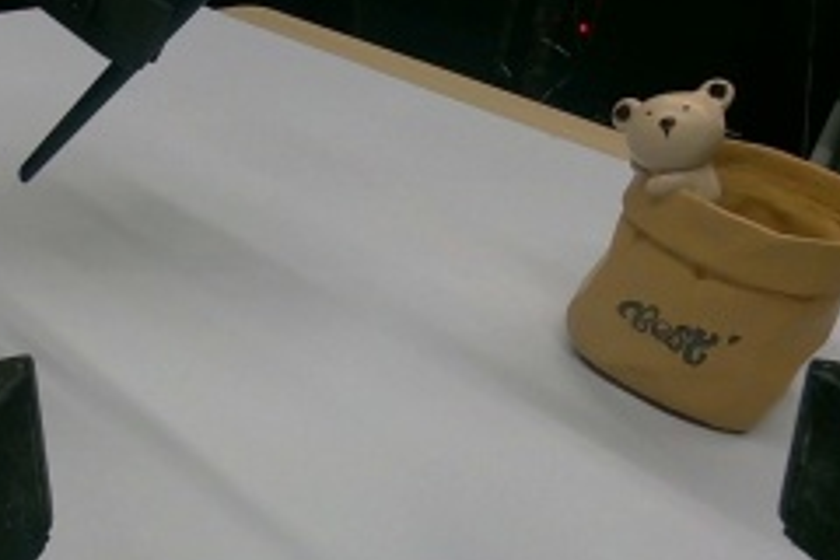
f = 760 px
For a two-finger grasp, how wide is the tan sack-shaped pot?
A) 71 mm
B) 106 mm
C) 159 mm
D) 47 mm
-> A
